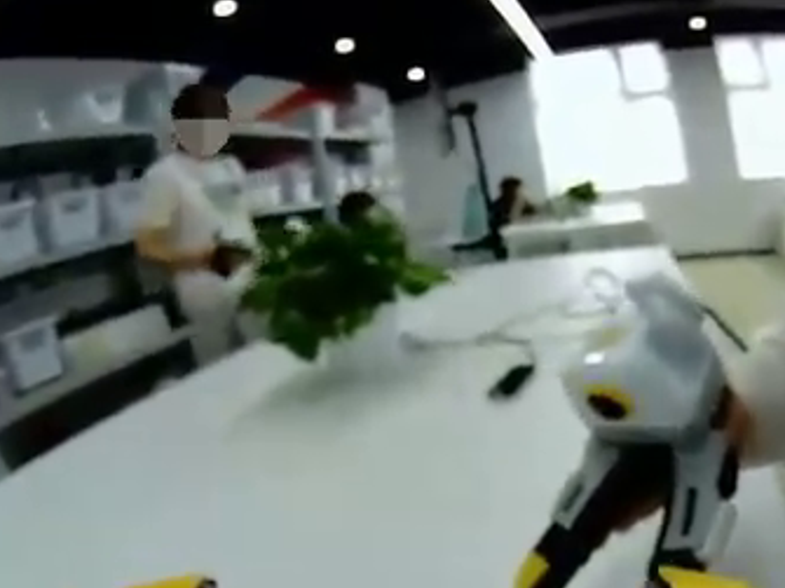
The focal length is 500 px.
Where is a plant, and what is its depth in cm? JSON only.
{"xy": [324, 279], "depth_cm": 78.3}
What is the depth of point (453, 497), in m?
0.473
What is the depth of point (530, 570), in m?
0.266
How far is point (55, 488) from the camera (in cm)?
63.0
